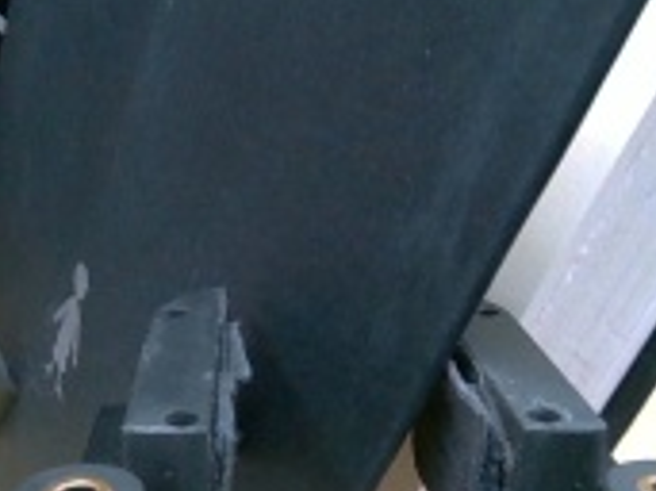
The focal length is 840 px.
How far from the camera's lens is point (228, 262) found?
0.113 meters

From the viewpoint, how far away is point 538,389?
0.078m

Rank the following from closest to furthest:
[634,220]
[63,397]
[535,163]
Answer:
[535,163]
[634,220]
[63,397]

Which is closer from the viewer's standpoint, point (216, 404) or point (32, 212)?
point (216, 404)

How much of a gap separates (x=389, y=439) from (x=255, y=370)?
0.025 metres

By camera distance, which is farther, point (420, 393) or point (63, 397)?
point (63, 397)

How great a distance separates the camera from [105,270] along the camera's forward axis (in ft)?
0.531

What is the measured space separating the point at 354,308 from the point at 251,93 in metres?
0.035

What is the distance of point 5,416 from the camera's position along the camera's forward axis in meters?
0.204

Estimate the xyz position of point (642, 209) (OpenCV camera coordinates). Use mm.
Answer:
(34, -4, 95)

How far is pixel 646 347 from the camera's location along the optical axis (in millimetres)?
104

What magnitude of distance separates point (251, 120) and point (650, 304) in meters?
0.053

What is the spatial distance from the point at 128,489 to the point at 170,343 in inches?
0.95

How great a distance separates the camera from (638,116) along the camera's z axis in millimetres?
90

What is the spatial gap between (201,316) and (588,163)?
1.81 inches

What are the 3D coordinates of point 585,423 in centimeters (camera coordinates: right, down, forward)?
(2.2, 1.5, 7.2)

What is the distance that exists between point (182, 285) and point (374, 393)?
5.0 centimetres

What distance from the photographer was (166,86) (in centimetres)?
13.7

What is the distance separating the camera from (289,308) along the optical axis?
9.7 cm

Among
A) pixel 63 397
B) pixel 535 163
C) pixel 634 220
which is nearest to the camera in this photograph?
pixel 535 163

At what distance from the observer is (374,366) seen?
86 mm

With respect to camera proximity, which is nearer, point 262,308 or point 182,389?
point 182,389

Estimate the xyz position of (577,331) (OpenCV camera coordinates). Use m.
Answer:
(0.029, 0.010, 0.100)
